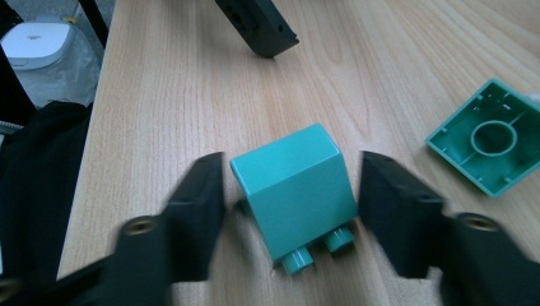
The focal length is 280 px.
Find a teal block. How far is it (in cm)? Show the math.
Pixel: (289, 172)
Edges: (277, 140), (320, 238)
Size in pixels = √((320 − 277)² + (238 − 140)²) = 107 px
Actual size ≈ 3.3 cm
Depth = focal length × actual size / size in pixels = 280 × 3.3 / 107 = 8.6 cm
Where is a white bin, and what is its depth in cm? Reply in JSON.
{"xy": [38, 43], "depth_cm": 74.4}
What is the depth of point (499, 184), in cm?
10.1
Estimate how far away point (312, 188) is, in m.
0.08
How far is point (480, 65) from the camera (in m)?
0.15
